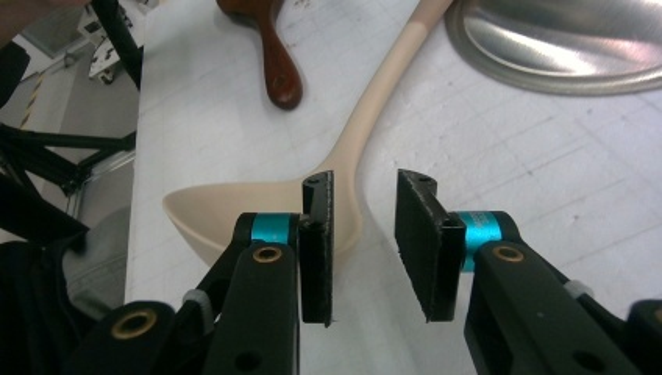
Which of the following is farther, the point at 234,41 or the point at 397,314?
the point at 234,41

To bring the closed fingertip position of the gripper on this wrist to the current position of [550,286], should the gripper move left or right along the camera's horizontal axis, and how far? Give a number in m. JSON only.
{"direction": "right", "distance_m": 0.026}

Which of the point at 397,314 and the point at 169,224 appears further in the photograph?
the point at 169,224

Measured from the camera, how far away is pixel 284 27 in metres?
0.276

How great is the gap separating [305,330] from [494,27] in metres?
0.188

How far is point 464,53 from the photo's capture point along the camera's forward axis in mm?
190

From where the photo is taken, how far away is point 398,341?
131 mm

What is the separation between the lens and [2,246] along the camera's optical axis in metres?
0.330

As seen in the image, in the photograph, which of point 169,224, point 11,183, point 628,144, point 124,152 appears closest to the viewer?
point 628,144

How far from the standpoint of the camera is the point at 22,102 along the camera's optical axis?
226.3 cm

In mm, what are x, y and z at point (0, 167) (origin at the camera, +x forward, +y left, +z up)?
(1205, 1181, 65)

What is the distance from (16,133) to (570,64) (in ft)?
5.445

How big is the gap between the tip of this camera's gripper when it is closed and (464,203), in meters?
0.062

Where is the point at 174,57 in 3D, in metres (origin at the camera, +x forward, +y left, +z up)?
(0.322, 0.150, 0.123)

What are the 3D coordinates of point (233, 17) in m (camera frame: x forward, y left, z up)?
(0.315, 0.092, 0.157)

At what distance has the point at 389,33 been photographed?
224 mm

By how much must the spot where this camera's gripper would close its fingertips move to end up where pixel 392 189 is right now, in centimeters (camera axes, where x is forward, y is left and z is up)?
(5.3, -2.1, 0.5)

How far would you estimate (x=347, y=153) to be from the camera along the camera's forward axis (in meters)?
0.176

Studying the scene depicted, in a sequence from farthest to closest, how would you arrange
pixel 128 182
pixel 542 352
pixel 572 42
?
1. pixel 128 182
2. pixel 572 42
3. pixel 542 352

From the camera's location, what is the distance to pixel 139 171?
0.249 m

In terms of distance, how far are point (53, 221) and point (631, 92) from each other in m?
0.538

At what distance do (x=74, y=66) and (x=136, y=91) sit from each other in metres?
0.921

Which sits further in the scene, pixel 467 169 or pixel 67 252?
pixel 67 252

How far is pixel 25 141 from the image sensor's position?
124.6 centimetres

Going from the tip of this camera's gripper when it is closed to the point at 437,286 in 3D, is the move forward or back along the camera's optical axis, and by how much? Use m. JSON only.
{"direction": "back", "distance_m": 0.040}

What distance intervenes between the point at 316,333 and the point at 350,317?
0.016 m

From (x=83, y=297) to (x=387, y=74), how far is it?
0.278 m
